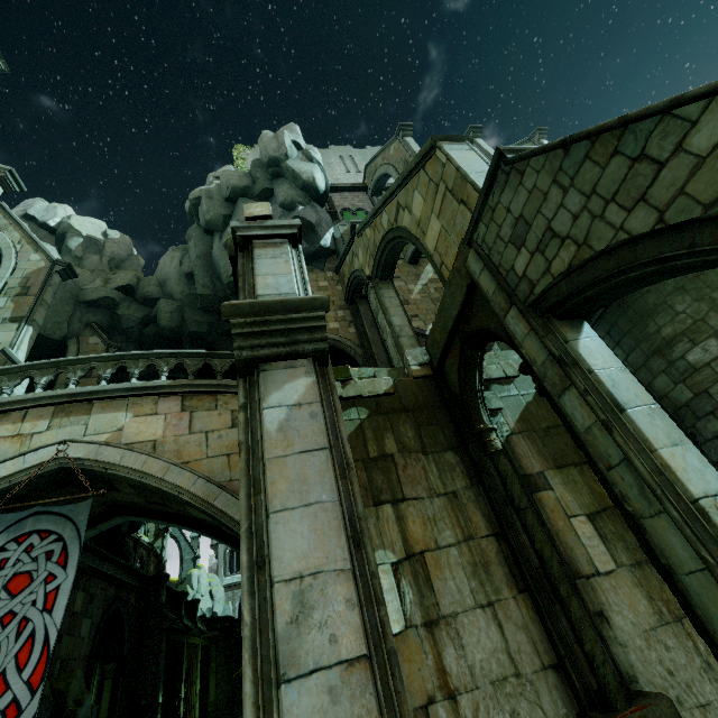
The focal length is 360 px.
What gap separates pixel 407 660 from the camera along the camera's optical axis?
5.25m

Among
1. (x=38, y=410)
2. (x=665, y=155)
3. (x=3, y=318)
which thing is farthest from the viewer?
(x=3, y=318)

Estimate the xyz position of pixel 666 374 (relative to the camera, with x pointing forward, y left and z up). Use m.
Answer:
(7.70, -6.61, -0.32)

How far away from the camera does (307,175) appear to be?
2009 centimetres

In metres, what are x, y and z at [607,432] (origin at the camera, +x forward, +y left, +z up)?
(4.09, -2.83, -0.84)

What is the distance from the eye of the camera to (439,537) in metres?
6.37

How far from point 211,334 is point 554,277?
70.5 feet

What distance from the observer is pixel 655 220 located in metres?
3.39

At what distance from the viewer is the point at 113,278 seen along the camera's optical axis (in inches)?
977

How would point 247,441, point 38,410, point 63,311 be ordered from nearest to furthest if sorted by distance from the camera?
point 247,441 → point 38,410 → point 63,311

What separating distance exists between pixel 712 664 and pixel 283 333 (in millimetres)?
8249

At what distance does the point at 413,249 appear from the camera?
64.8ft

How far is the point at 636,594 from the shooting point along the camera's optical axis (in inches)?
240

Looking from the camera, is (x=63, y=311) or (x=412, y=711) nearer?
(x=412, y=711)

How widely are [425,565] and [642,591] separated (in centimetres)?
373

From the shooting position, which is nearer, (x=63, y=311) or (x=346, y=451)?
(x=346, y=451)

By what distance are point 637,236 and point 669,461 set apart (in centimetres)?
230

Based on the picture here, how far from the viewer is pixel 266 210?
5.02m

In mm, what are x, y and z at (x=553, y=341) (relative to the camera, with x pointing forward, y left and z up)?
(4820, -2614, 233)

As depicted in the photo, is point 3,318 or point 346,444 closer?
point 346,444

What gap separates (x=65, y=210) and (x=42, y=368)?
29.7 metres

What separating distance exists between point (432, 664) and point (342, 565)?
4519mm

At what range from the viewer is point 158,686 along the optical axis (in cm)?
1944
